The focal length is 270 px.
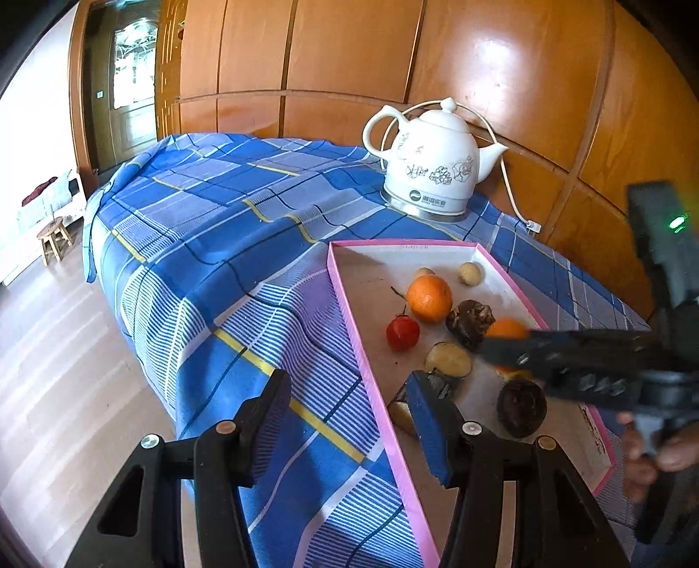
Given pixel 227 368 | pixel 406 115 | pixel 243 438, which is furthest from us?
pixel 406 115

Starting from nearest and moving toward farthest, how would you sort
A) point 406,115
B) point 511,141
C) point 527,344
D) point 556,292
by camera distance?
point 527,344, point 556,292, point 511,141, point 406,115

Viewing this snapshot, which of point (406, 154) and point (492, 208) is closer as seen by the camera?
point (406, 154)

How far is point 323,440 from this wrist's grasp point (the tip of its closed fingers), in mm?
60

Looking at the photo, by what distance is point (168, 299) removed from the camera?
20.9cm

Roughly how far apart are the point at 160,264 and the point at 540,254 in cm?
56.9

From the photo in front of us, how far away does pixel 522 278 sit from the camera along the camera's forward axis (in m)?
0.313

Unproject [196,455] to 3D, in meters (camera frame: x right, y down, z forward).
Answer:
(-0.044, 0.043, 0.059)

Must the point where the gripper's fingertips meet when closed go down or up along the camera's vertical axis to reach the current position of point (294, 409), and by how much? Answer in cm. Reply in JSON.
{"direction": "down", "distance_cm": 3.4}

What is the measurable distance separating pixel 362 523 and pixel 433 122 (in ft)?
1.518

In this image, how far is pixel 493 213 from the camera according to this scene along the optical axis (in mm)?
473

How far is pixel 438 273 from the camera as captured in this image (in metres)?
0.282

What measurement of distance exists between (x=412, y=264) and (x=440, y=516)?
0.240 meters

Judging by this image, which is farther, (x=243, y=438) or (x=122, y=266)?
(x=122, y=266)

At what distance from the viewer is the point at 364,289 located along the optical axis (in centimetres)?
24.9

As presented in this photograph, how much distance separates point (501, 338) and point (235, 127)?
3.359 feet

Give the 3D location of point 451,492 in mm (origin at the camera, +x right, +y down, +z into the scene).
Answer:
(66, 119, 130)

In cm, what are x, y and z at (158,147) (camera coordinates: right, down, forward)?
(-51.1, -42.7, 49.8)

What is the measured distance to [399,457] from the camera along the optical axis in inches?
4.81

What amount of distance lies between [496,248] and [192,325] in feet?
1.314

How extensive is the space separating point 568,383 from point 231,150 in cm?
75.7

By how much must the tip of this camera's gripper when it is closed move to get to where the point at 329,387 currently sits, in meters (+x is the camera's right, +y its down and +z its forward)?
(-0.012, 0.022, 0.047)

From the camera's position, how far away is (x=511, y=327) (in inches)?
6.91

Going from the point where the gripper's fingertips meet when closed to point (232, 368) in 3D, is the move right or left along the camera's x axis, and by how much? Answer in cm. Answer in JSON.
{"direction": "left", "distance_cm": 8.4}

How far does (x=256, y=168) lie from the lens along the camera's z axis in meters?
0.468

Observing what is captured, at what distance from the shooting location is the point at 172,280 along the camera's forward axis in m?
0.222

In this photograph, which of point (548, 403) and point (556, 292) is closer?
point (548, 403)
